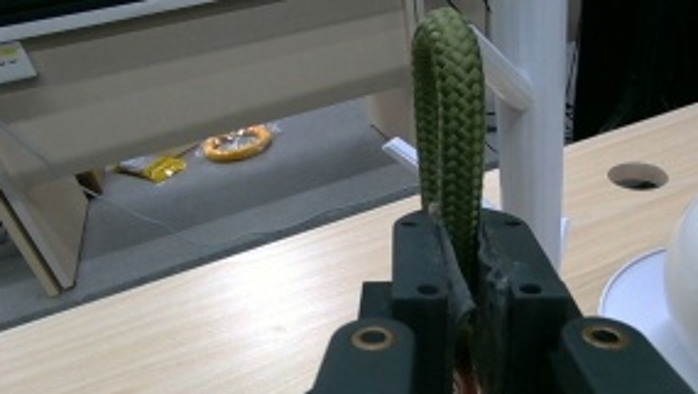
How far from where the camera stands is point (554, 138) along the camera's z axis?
149 millimetres

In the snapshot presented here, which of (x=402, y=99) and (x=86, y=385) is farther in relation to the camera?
(x=402, y=99)

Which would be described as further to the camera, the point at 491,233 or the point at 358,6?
the point at 358,6

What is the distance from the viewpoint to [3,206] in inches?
54.28

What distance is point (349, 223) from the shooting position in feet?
1.483

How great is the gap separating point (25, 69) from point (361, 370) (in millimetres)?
1421

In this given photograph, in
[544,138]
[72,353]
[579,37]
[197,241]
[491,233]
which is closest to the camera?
[491,233]

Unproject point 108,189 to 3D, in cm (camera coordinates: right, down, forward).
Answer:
(-85.4, -2.4, 202.9)

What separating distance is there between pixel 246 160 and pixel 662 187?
1.767m

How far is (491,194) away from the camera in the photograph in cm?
45.4

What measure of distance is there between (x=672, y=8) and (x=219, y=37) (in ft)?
3.575

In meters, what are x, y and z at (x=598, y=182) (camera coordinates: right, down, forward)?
(0.219, -0.013, 0.444)

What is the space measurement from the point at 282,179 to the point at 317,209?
0.266 m

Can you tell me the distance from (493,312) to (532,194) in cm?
8.4

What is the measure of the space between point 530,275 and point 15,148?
4.904 ft

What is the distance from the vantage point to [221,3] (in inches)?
53.09

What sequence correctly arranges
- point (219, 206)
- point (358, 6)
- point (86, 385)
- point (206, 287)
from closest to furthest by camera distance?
1. point (86, 385)
2. point (206, 287)
3. point (358, 6)
4. point (219, 206)

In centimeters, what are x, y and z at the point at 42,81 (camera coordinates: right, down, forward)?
(-68.5, -25.8, 129.8)

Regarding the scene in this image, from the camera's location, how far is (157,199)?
1893 millimetres

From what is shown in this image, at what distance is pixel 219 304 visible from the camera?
38.9cm

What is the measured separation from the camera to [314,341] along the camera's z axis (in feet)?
1.115

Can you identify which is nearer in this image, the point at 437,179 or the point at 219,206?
the point at 437,179

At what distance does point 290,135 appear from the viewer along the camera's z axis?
2.219 metres
